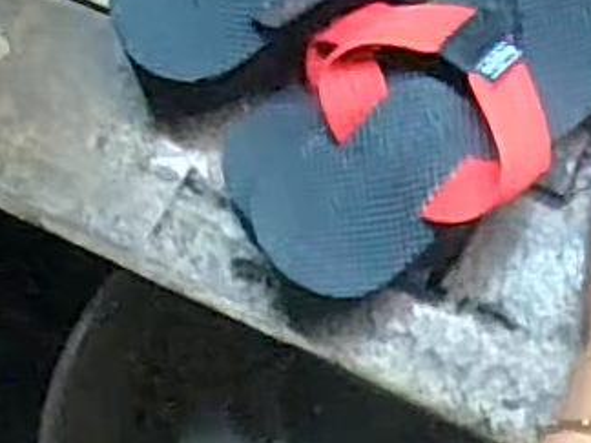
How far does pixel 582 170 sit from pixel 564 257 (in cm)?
4.0

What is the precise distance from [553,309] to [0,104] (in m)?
0.247

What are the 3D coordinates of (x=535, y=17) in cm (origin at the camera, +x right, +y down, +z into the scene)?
(9.5, -8.1, 42.8)

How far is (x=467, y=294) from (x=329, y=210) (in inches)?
2.58

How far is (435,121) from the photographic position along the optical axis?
1.353 feet

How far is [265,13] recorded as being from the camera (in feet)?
1.440

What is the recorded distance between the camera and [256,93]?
1.550ft

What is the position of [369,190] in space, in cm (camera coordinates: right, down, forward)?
(2.8, -1.2, 41.5)

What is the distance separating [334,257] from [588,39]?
0.438 feet

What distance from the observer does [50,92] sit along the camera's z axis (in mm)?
483

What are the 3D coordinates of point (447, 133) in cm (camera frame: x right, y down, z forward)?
(5.8, -3.3, 41.0)

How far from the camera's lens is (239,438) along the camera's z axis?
0.519 meters

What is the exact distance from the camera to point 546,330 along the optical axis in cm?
42.1

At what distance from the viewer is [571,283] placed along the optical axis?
1.398 ft

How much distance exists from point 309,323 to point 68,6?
0.590 ft

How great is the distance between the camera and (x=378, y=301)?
434 mm

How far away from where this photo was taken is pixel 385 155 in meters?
0.416
